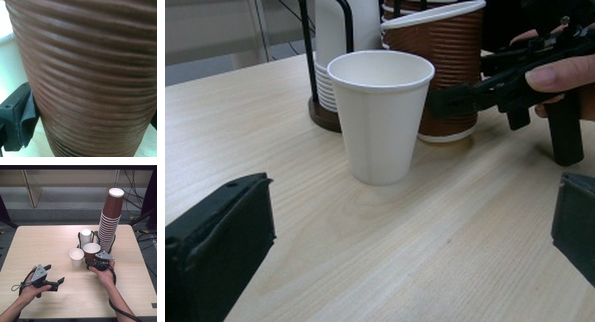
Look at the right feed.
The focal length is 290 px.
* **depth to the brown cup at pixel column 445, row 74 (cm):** 25
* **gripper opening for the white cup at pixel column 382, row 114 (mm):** 64
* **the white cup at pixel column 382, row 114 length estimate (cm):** 11
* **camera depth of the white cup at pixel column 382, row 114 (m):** 0.20
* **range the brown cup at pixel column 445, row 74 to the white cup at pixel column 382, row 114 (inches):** 3
